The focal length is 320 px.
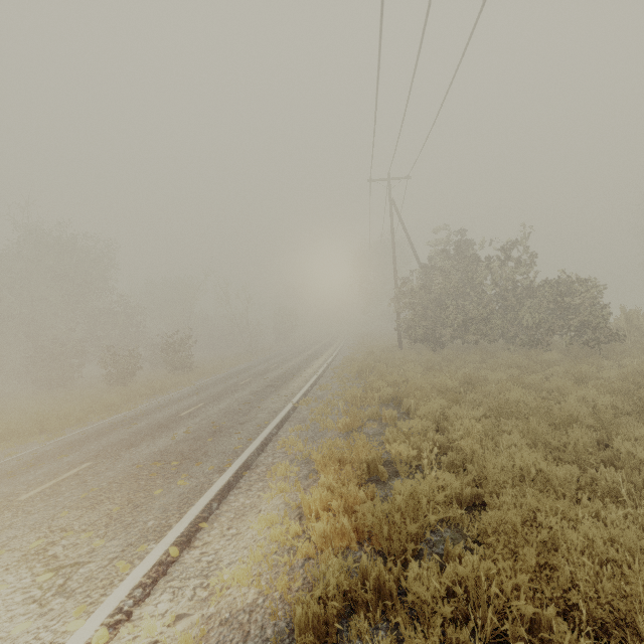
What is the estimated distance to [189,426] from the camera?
930 centimetres

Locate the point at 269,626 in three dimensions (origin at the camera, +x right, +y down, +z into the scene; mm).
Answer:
(-493, 2843, 3008)

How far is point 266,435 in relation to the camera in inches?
315

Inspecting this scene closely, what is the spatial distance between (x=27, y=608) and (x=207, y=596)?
1.83 metres

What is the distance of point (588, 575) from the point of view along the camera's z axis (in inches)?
115

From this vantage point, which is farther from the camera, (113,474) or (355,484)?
(113,474)

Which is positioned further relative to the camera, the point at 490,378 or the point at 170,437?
the point at 490,378

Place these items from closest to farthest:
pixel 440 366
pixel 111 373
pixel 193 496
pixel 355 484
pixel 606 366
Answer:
pixel 355 484
pixel 193 496
pixel 606 366
pixel 440 366
pixel 111 373

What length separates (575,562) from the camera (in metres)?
3.11

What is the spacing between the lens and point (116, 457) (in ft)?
24.3

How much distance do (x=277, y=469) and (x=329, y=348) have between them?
24.1 metres

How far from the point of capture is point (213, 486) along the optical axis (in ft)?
18.4

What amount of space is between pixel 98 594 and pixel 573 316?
16.0m

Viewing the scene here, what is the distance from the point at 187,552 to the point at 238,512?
934 mm

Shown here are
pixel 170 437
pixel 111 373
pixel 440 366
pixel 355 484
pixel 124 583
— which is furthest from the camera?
pixel 111 373

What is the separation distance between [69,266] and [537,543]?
111 ft

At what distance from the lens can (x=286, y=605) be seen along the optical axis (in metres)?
3.21

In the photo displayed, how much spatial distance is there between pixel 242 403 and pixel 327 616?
9.24 metres

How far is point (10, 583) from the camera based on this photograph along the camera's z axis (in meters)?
3.71

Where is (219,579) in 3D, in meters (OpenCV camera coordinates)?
(-1.16, 2.93, 3.67)

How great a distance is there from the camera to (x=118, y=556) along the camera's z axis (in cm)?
400

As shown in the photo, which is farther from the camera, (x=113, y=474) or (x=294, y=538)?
(x=113, y=474)
